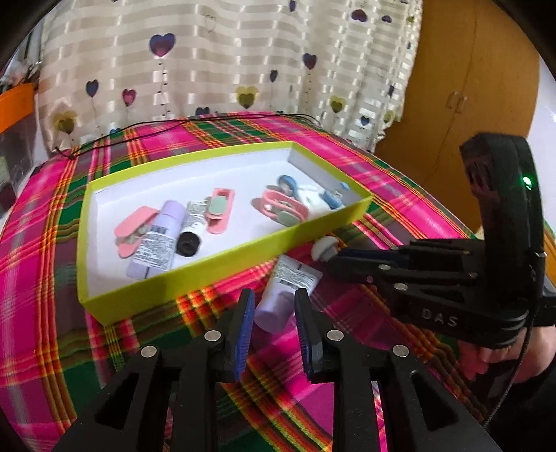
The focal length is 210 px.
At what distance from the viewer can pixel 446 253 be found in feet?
0.411

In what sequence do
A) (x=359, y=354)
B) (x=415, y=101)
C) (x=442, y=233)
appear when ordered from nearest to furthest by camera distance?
(x=359, y=354), (x=442, y=233), (x=415, y=101)

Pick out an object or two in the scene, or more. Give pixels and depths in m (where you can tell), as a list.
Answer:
- grey knob (323,248): 0.175 m
- yellow-green box (222,264): 0.142 m
- plaid-covered desk (42,285)
- lavender tube (285,296): 0.138 m

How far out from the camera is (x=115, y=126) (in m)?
0.378

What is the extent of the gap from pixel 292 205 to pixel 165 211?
0.399 ft

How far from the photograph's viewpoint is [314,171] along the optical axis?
0.290m

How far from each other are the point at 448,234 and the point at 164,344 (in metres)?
0.419

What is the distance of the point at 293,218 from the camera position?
7.91 inches

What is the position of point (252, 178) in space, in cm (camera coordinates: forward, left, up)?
(26.4, 3.1, 7.6)

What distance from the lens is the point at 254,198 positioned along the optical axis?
234 millimetres

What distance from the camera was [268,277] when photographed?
16.8 centimetres

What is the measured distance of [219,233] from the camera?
187 mm

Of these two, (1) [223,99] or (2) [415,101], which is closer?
(1) [223,99]

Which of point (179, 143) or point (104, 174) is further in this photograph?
point (179, 143)

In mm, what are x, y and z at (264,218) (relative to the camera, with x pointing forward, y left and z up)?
(213, 12, 20)

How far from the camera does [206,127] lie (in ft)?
1.353

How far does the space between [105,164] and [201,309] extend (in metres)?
0.309

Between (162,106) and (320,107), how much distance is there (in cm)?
54.7
